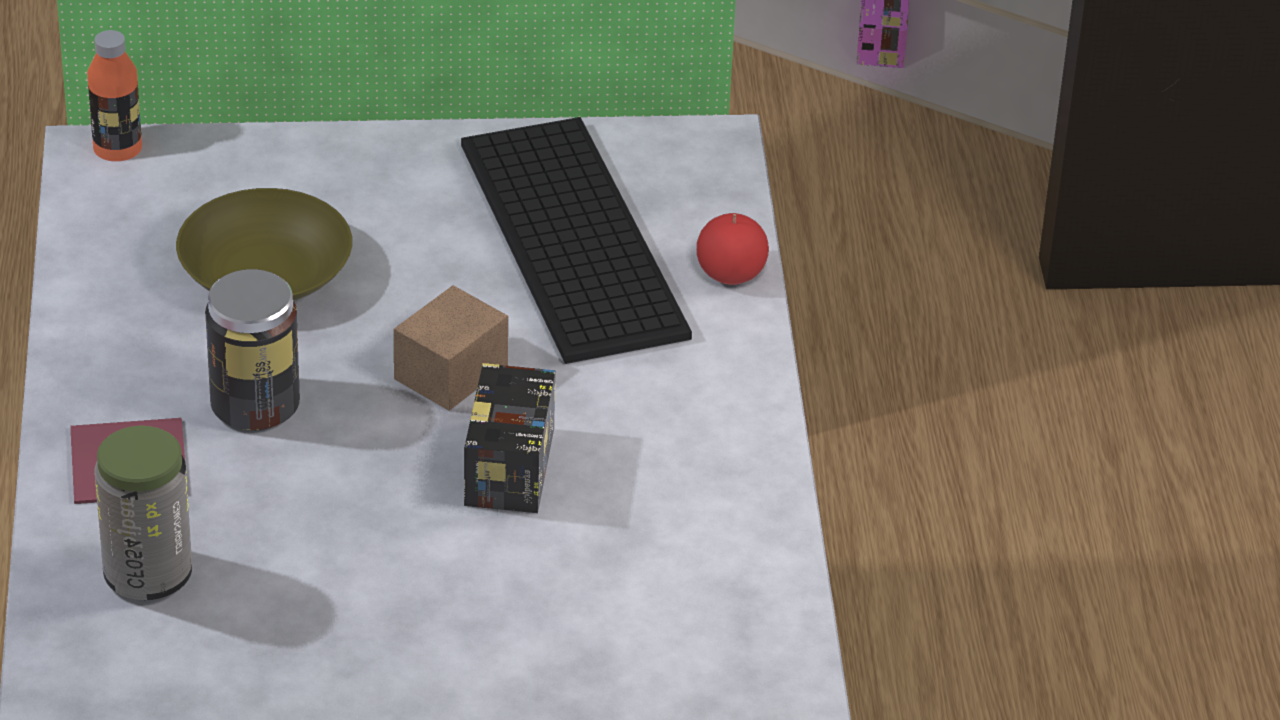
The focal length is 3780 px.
point x=745, y=543 depth estimate	11.4 ft
nearer the camera, the bottle at x=114, y=100 or the jar at x=143, y=513	the jar
distance from camera to the bowl at x=266, y=238	12.4 ft
point x=508, y=159 z distance from camera	12.7 ft
